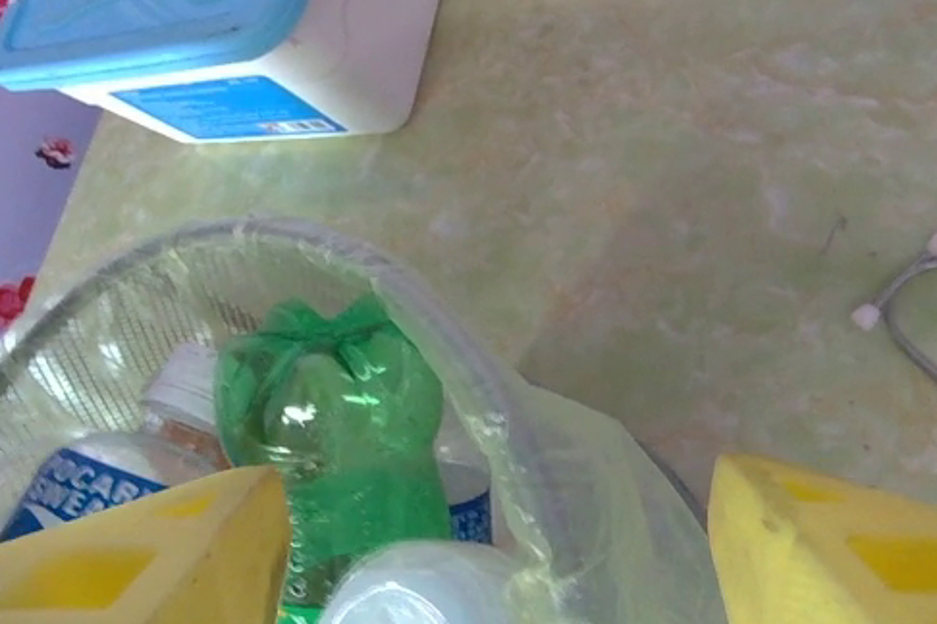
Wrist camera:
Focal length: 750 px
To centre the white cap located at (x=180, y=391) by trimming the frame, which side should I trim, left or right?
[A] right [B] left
A
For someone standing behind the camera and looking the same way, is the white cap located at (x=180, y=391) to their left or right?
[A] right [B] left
B
